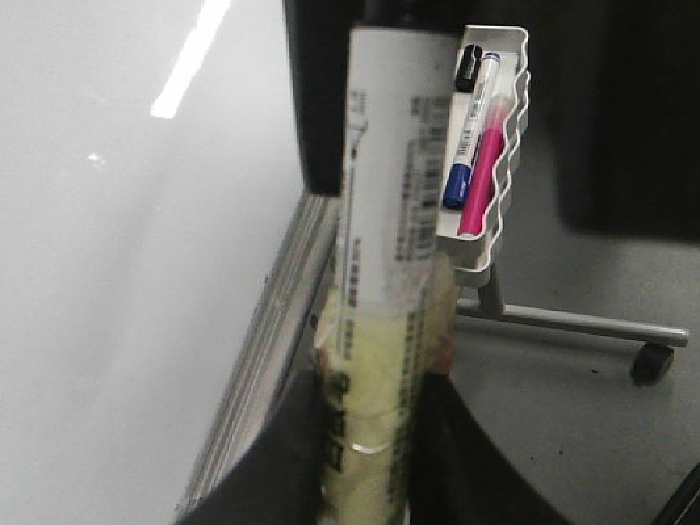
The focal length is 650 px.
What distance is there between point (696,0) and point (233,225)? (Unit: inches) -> ~7.0 inches
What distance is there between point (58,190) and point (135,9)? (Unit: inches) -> ~2.8 inches
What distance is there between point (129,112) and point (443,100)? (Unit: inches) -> ~6.4 inches
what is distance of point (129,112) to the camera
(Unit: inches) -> ~8.7 inches
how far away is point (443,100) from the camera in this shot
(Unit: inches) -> ~3.5 inches
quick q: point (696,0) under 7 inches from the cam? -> yes
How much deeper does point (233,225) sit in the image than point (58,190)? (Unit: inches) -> ~1.2 inches
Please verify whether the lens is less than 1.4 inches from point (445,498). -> no
